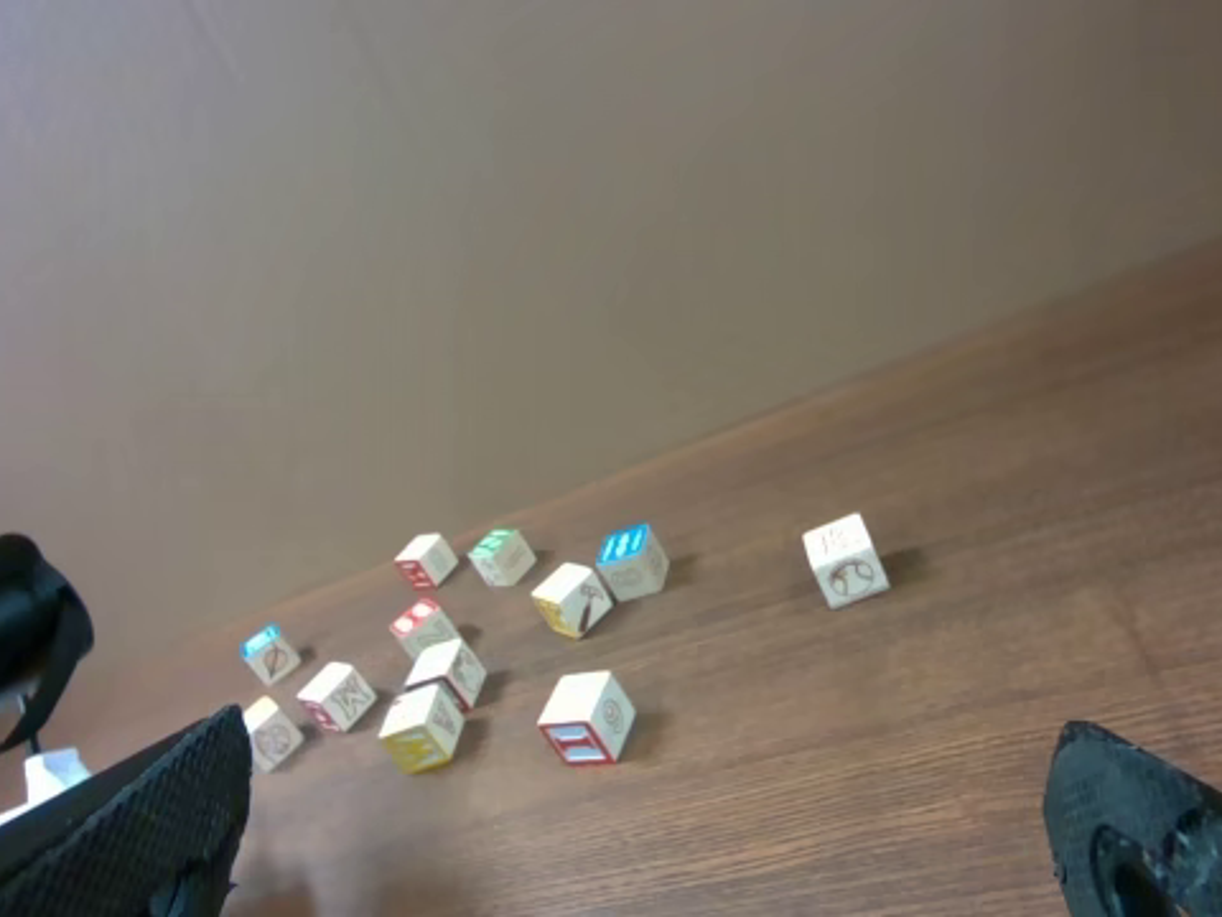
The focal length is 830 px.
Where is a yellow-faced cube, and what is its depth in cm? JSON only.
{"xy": [421, 727], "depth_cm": 42.3}
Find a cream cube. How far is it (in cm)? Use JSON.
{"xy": [586, 722], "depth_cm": 36.5}
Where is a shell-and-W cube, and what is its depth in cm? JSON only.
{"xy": [632, 561], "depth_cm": 47.4}
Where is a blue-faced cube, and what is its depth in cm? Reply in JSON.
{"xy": [268, 653], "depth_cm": 61.6}
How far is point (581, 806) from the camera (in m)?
0.362
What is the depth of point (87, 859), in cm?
6.8
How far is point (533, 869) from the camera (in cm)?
34.4
